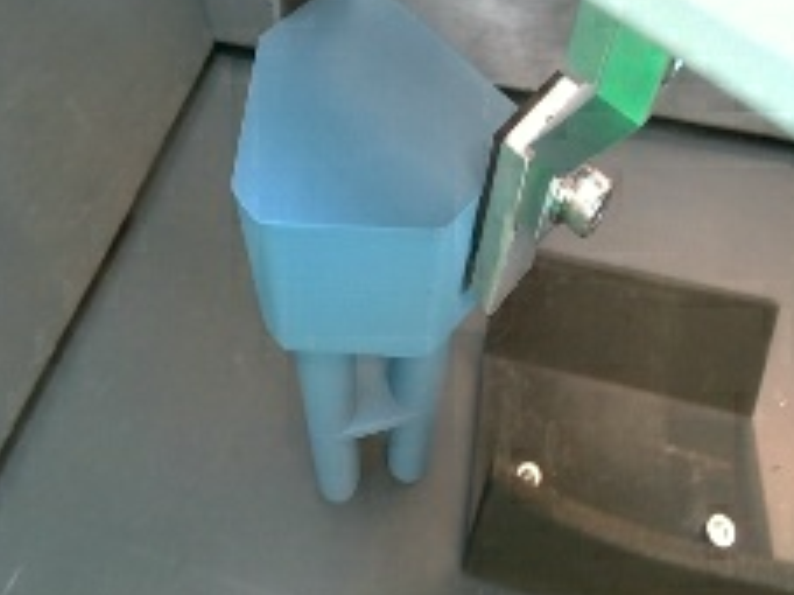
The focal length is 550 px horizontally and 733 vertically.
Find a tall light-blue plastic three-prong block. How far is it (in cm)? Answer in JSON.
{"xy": [362, 155], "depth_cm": 14.5}
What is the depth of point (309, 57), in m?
0.160
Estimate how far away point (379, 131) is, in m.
0.149
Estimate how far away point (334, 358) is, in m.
0.193
